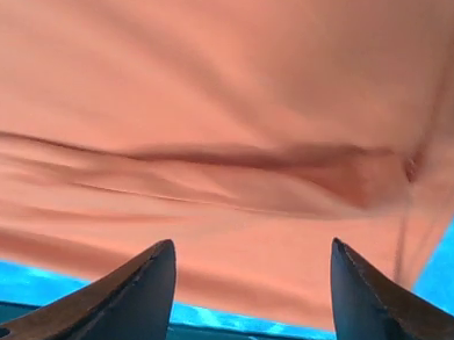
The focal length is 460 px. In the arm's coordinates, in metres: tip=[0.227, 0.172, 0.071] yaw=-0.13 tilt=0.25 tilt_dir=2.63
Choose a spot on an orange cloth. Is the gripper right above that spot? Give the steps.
Orange cloth: at (256, 89)
Spot straight below the gripper: (286, 148)
Offset right in the image ≈ -0.013 m
Offset up in the image ≈ 0.027 m
Image right, in the arm's axes = (cos(yaw), sin(yaw)) = (cos(-0.13), sin(-0.13)) = (0.992, -0.130)
Image up, in the arm's axes = (-sin(yaw), cos(yaw)) = (0.130, 0.992)
Move = offset right × image right + offset up × image up = -0.013 × (0.992, -0.130) + 0.027 × (0.130, 0.992) = (-0.009, 0.028) m
Target = tip + move = (0.227, 0.172) + (-0.009, 0.028) = (0.218, 0.200) m
Distance to move = √((-0.009)² + 0.028²) = 0.029 m
Lined up (within 0.02 m)? 0.029 ≥ 0.02, so no
